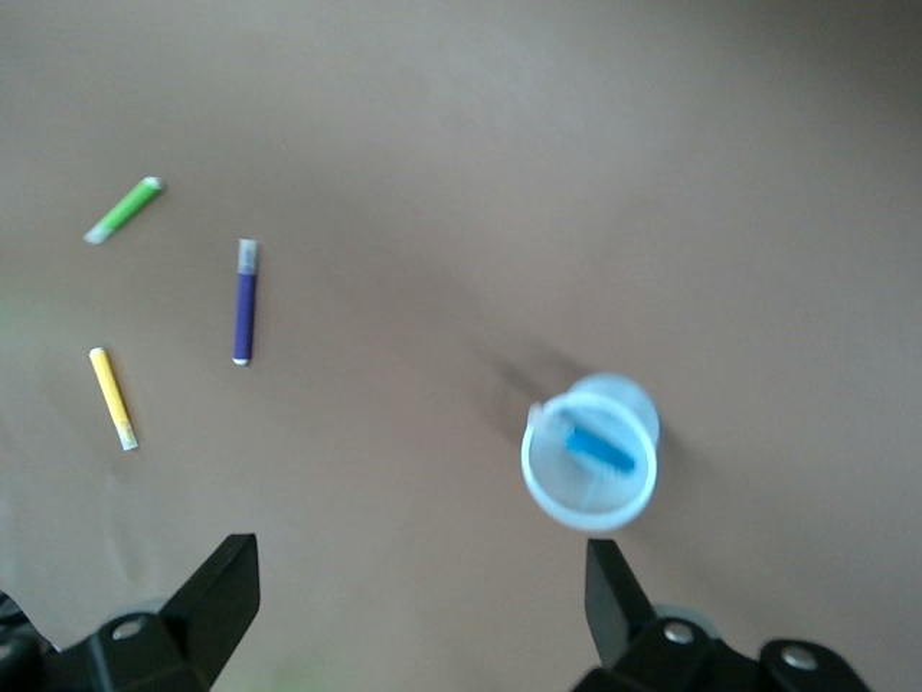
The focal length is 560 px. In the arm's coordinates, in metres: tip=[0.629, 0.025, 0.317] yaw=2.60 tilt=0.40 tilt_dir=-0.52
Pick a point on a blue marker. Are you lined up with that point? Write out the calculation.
Blue marker: at (598, 449)
Going straight down, the gripper lands at: (580, 395)
Gap right in the picture: about 0.010 m
Gap up in the picture: about -0.040 m
Picture right, in the arm's axes = (cos(yaw), sin(yaw)) = (cos(2.60), sin(2.60)) = (-0.857, 0.516)
Picture up, in the arm's axes = (-sin(yaw), cos(yaw)) = (-0.516, -0.857)
Move = gap right * picture right + gap up * picture up = 0.010 * (-0.857, 0.516) + (-0.040) * (-0.516, -0.857) = (0.012, 0.039) m
New position = tip + move = (0.629, 0.025) + (0.012, 0.039) = (0.641, 0.064) m
Distance to move = sqrt(0.012^2 + 0.039^2) = 0.041 m
Lined up (within 0.02 m)? 0.041 >= 0.02, so no
